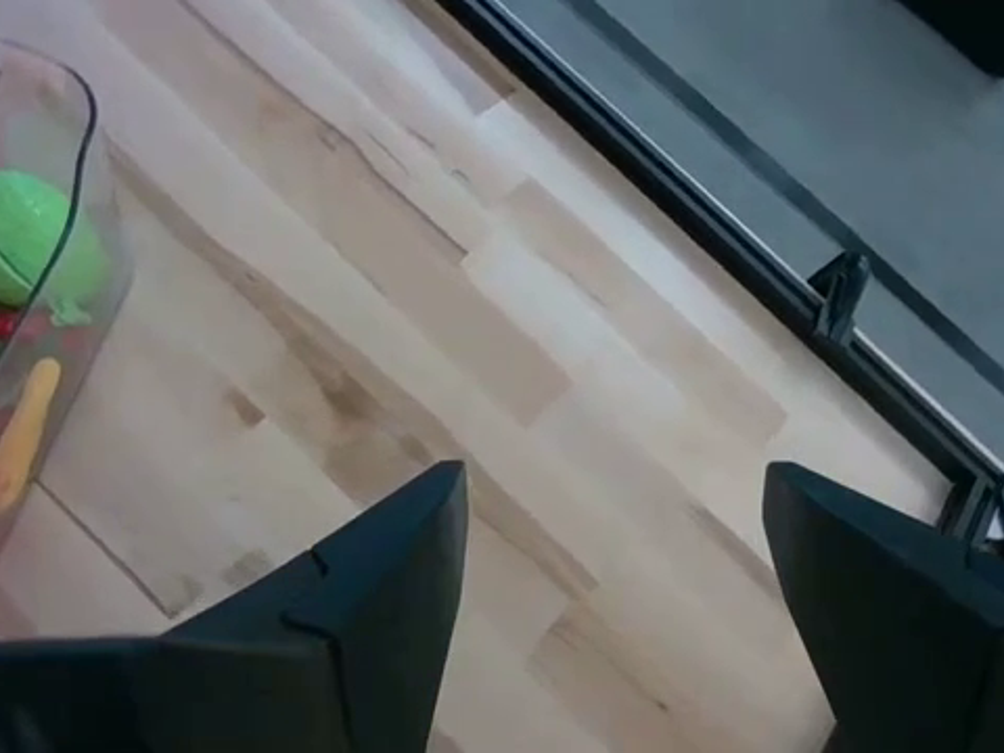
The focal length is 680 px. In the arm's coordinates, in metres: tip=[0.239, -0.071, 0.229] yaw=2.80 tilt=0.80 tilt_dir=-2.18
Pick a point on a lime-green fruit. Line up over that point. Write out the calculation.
Lime-green fruit: pixel (9, 210)
Going straight down, the gripper lands at: (460, 601)
Gap right in the image ~ -0.210 m
Gap up in the image ~ 0.151 m
Image right, in the arm's axes = (cos(yaw), sin(yaw)) = (cos(2.80), sin(2.80)) = (-0.942, 0.335)
Image up, in the arm's axes = (-sin(yaw), cos(yaw)) = (-0.335, -0.942)
Move = gap right * image right + gap up * image up = -0.210 * (-0.942, 0.335) + 0.151 * (-0.335, -0.942) = (0.147, -0.213) m
Goal = tip + move = (0.239, -0.071) + (0.147, -0.213) = (0.386, -0.284) m
Length of the move = sqrt(0.147**2 + (-0.213)**2) = 0.259 m
Lined up to begin with (within 0.02 m)? 0.259 >= 0.02, so no
